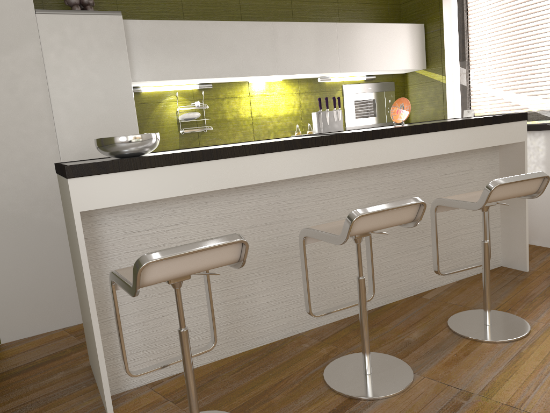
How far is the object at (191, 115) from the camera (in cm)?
392.3
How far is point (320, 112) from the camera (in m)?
4.436
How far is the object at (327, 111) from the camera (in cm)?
447.2
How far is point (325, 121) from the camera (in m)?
4.485
